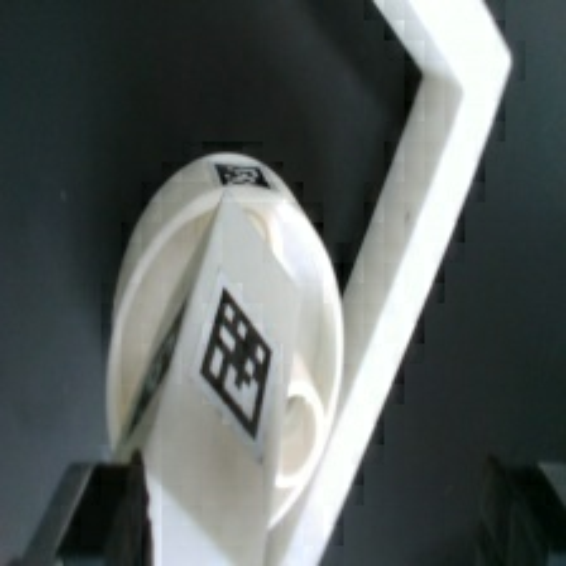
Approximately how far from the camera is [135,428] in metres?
0.11

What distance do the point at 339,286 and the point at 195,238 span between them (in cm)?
8.0

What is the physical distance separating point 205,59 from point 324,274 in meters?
0.07

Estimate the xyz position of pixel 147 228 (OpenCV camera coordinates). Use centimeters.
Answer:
(-5.5, -1.1, 15.8)

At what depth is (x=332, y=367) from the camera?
0.19 m

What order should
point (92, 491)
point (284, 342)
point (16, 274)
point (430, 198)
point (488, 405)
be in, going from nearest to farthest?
1. point (92, 491)
2. point (284, 342)
3. point (16, 274)
4. point (430, 198)
5. point (488, 405)

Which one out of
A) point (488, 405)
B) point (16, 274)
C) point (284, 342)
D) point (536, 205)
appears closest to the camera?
point (284, 342)

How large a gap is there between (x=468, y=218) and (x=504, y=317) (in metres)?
0.06

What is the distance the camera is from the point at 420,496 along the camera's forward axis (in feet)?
0.89

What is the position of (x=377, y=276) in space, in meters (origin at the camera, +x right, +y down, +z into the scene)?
(0.044, 0.000, 0.195)

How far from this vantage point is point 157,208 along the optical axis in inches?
6.32

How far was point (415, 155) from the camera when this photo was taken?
0.19 metres

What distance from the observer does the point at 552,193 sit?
25.0 cm

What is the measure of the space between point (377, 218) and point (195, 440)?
134 millimetres

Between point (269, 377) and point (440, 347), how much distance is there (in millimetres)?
161

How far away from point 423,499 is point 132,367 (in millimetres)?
200

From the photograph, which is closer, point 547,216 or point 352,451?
point 352,451

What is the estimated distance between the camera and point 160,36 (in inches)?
6.26

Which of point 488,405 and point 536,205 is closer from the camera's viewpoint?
point 536,205

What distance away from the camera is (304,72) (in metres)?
0.18

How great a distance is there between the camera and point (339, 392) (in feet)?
0.65

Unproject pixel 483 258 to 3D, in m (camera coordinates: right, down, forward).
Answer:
(0.119, -0.007, 0.243)

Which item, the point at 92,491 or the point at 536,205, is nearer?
the point at 92,491
